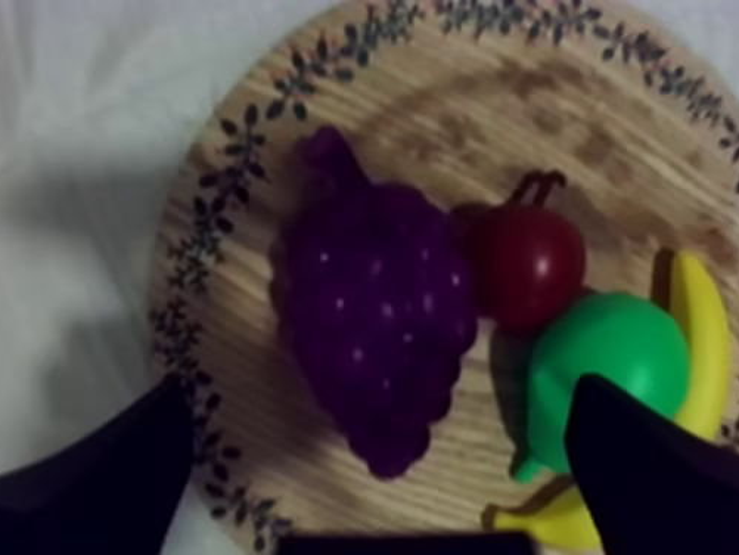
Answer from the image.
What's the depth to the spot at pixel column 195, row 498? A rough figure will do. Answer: 24 centimetres
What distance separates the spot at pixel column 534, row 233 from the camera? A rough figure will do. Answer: 20 centimetres
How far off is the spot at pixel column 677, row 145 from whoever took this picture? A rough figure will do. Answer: 24 centimetres
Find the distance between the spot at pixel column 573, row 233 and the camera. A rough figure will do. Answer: 21 centimetres
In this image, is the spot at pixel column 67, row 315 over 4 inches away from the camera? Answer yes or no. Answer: yes
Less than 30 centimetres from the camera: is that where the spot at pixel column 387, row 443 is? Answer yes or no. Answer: yes
